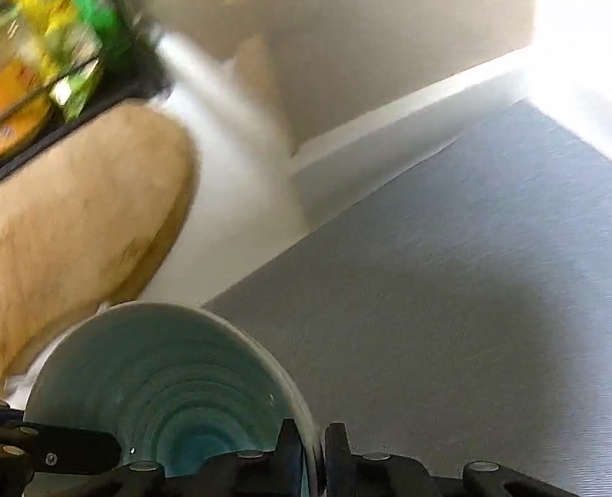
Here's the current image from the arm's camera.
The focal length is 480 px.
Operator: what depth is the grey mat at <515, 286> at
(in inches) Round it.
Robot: About 11 inches
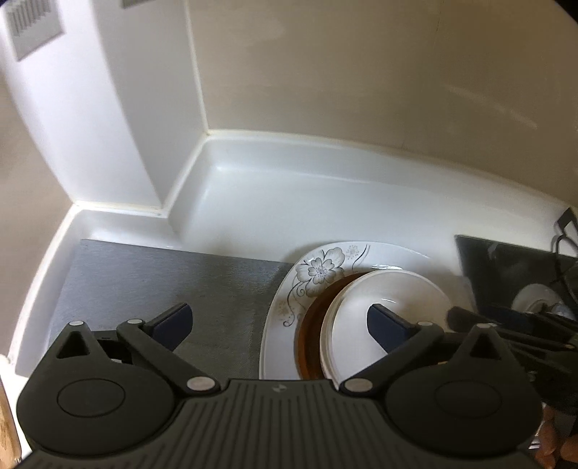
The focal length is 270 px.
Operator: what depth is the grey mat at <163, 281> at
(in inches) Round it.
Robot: About 10 inches
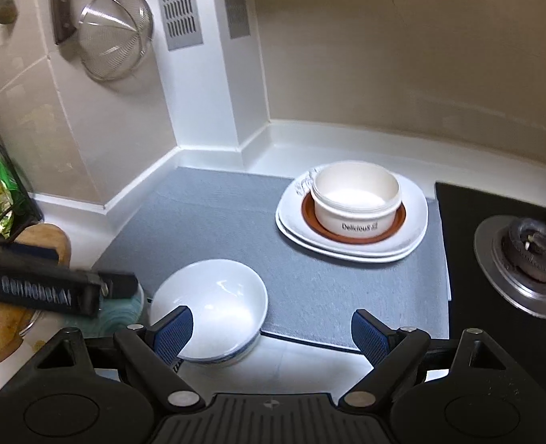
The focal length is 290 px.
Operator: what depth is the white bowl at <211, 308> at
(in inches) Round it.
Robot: About 12 inches
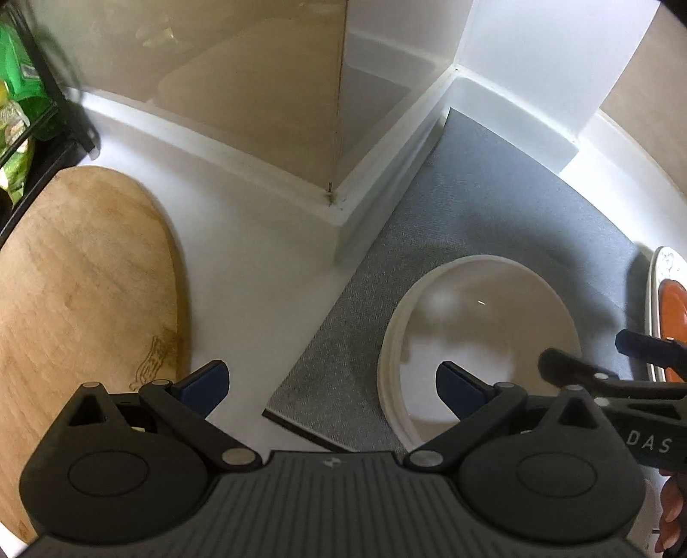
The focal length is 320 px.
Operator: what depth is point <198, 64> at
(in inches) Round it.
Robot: About 5 inches
